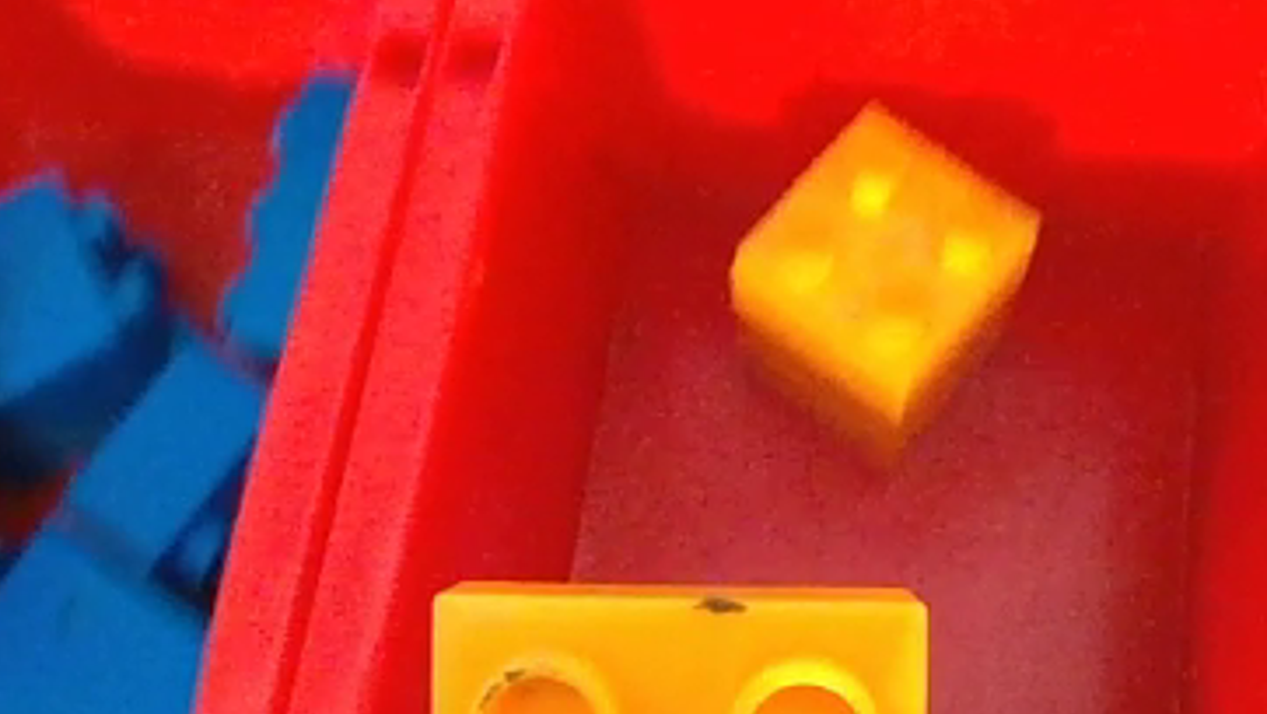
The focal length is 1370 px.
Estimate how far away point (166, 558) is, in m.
0.20
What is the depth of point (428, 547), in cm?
15.6
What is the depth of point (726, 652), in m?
0.09
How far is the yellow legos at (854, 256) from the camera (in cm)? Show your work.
Actual span ≈ 3.5 cm
Opposite edges: (780, 201), (973, 346)
Apparent span = √((973 - 780)² + (346 - 201)²) = 241 px
Depth = focal length · actual span / apparent span = 1370 · 3.5 / 241 = 19.9 cm
